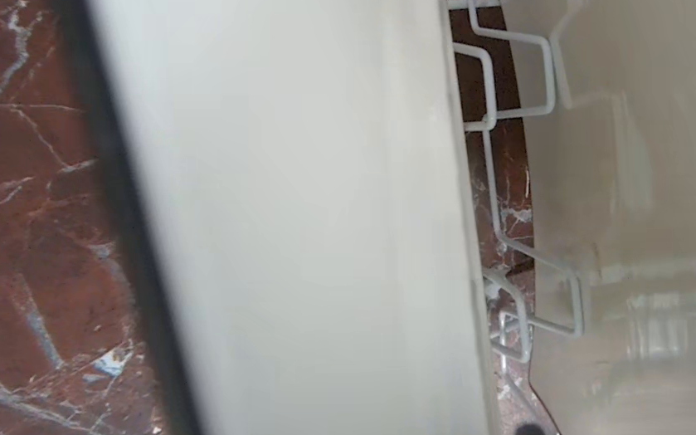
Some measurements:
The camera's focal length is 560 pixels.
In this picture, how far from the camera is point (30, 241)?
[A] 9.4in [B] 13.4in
[A]
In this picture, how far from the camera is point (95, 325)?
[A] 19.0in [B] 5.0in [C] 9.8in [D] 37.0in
[C]
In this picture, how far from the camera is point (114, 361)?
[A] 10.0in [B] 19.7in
[A]
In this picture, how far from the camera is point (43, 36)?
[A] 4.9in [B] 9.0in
[B]
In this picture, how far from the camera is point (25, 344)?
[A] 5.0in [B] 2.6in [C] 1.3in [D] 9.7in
[D]
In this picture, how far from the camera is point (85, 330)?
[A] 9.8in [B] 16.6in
[A]
